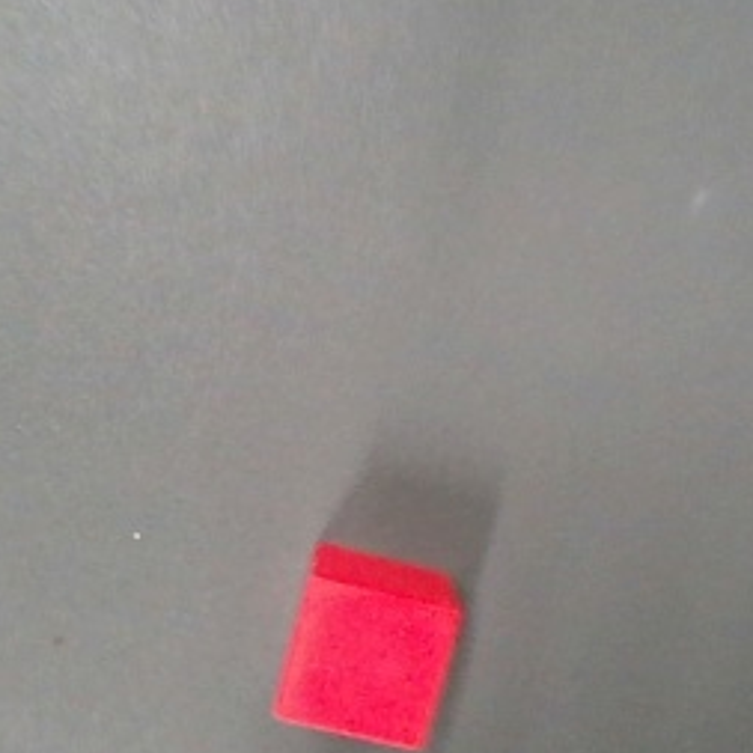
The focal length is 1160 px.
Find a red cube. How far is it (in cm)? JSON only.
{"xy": [373, 641], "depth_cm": 25.3}
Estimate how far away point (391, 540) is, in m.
0.289
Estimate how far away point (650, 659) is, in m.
0.299
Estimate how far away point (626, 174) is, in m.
0.281
